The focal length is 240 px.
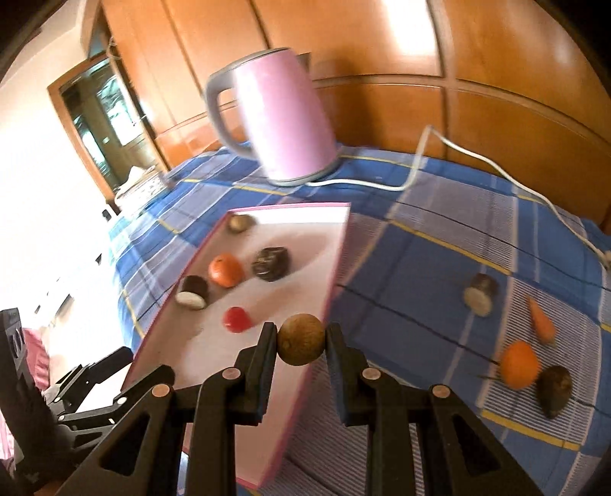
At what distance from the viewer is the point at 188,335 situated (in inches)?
9.28

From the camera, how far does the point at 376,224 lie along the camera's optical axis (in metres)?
0.274

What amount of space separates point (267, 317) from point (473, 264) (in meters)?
0.228

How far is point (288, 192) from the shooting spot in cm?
37.9

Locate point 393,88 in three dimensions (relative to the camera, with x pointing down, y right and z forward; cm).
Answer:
(-32.3, 16.9, 30.9)

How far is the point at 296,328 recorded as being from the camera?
111 mm

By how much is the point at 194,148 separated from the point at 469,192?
1.095 m

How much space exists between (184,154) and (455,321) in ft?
4.326

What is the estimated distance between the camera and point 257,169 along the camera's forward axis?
0.498 metres

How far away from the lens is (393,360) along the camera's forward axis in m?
0.171

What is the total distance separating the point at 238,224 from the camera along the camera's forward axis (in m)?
0.325

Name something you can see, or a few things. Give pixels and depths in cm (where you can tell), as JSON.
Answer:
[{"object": "round brown fruit", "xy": [301, 344], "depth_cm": 10.7}, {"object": "carrot", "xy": [541, 321]}, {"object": "dark pointed fruit", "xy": [554, 391]}]

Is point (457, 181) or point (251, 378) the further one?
point (457, 181)

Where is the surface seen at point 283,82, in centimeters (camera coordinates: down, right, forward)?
(-27.2, -2.6, 26.7)

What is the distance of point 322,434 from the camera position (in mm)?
144

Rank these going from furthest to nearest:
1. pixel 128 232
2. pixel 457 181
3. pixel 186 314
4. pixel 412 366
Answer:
pixel 128 232 > pixel 457 181 > pixel 186 314 > pixel 412 366

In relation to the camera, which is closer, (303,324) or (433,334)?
(303,324)

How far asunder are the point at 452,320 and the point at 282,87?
14.45 inches
